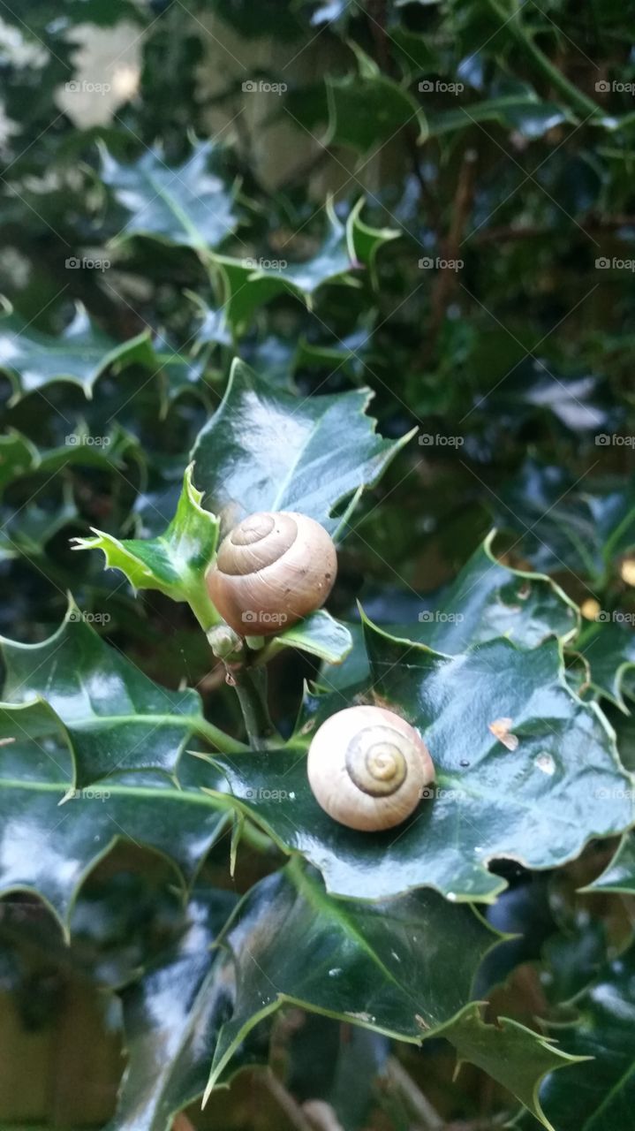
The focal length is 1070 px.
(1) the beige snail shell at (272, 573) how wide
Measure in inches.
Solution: 0.8 inches
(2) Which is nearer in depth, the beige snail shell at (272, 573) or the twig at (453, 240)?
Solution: the beige snail shell
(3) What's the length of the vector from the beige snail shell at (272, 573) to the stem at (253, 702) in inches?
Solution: 1.1 inches
